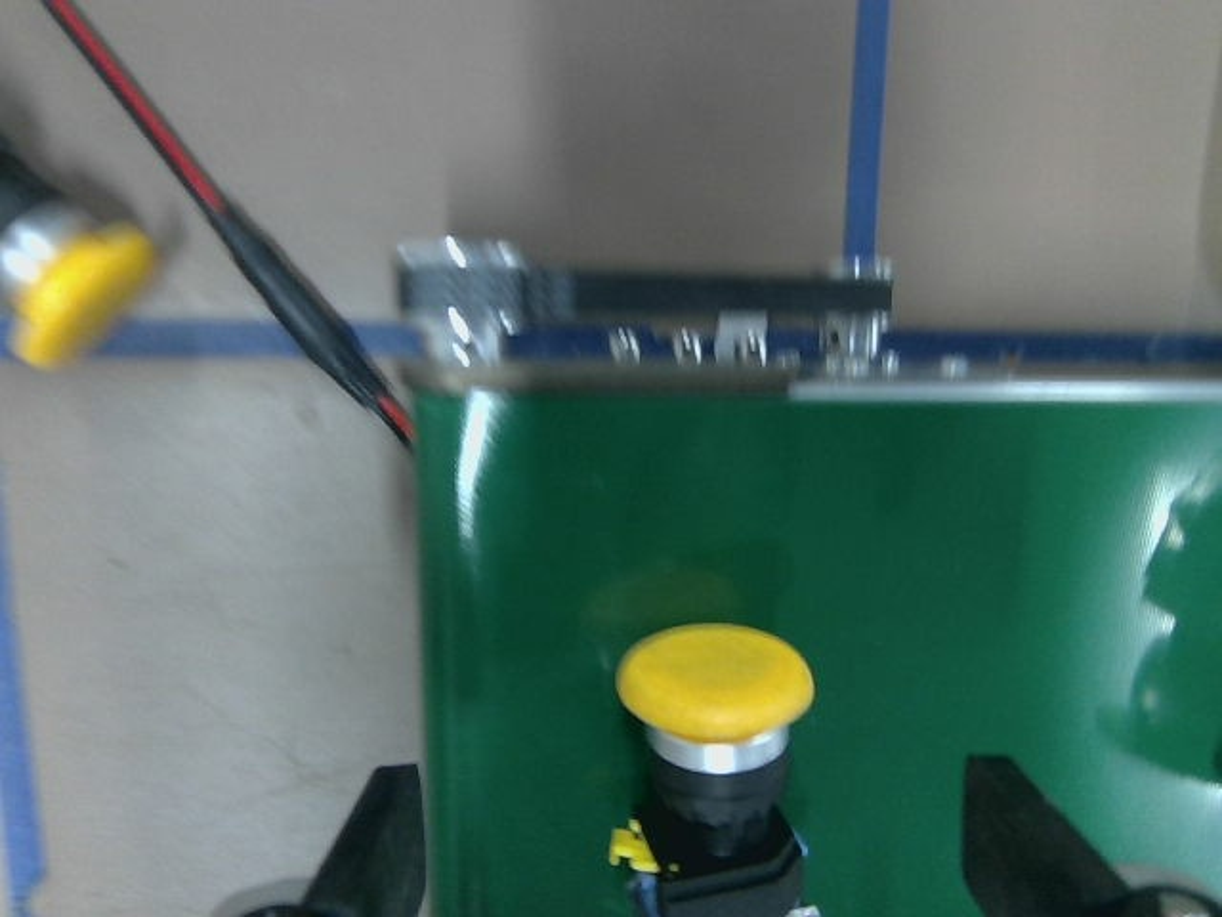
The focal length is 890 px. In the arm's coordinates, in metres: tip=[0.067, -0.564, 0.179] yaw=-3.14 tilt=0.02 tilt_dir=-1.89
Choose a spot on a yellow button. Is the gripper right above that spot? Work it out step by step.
Yellow button: at (707, 682)
Where the gripper would land: (649, 566)
Error right in the image ≈ 0.010 m
Error up in the image ≈ -0.003 m
Image right, in the arm's axes = (cos(yaw), sin(yaw)) = (cos(-3.14), sin(-3.14)) = (-1.000, -0.002)
Image up, in the arm's axes = (-sin(yaw), cos(yaw)) = (0.002, -1.000)
Move = error right × image right + error up × image up = 0.010 × (-1.000, -0.002) + (-0.003) × (0.002, -1.000) = (-0.010, 0.003) m
Goal = tip + move = (0.067, -0.564) + (-0.010, 0.003) = (0.057, -0.561) m
Distance to move = √((-0.010)² + 0.003²) = 0.010 m
Lined up (within 0.02 m)? 0.010 < 0.02, so yes
